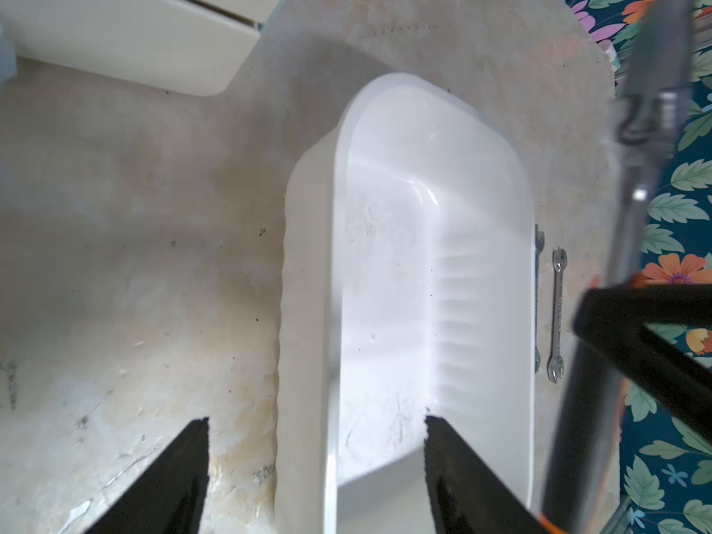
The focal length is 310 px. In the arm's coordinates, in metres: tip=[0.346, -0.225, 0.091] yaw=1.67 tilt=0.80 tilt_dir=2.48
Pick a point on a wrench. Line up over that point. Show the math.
Wrench: at (558, 258)
Going straight down, the gripper lands at: (239, 374)
Offset right in the picture ≈ 0.402 m
Offset up in the picture ≈ 0.070 m
Picture right, in the arm's axes = (cos(yaw), sin(yaw)) = (cos(1.67), sin(1.67)) = (-0.099, 0.995)
Picture up, in the arm's axes = (-sin(yaw), cos(yaw)) = (-0.995, -0.099)
Move = offset right * picture right + offset up * picture up = 0.402 * (-0.099, 0.995) + 0.070 * (-0.995, -0.099) = (-0.109, 0.393) m
New position = tip + move = (0.346, -0.225) + (-0.109, 0.393) = (0.237, 0.168) m
Distance to move = sqrt((-0.109)^2 + 0.393^2) = 0.408 m
Already lined up (within 0.02 m)? 0.408 >= 0.02, so no
